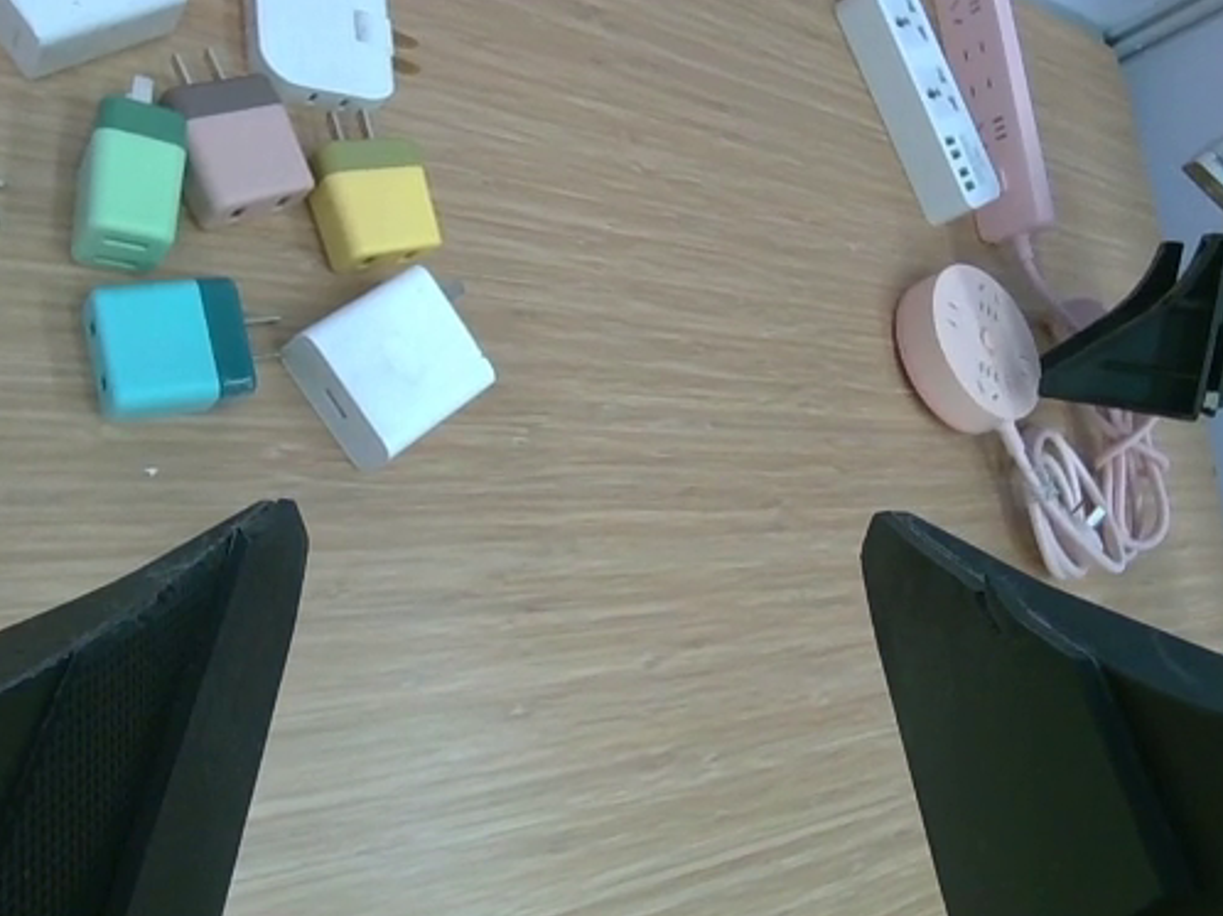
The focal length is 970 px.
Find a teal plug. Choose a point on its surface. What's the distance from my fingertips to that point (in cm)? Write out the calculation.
Where the fingertips would meet: at (582, 521), depth ≈ 14.9 cm
Teal plug: at (136, 163), depth ≈ 29.5 cm
Ahead = object depth − fingertip depth = 29.5 − 14.9 = 14.6 cm
Right of the fingertips ≈ -14.1 cm
Down from the fingertips ≈ -9.2 cm
Straight-line distance = √(ahead² + right² + down²) = √(14.6² + (-14.1)² + (-9.2)²) = 22.3 cm
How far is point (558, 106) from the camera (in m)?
0.459
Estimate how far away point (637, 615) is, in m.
0.417
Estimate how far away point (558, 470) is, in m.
0.411
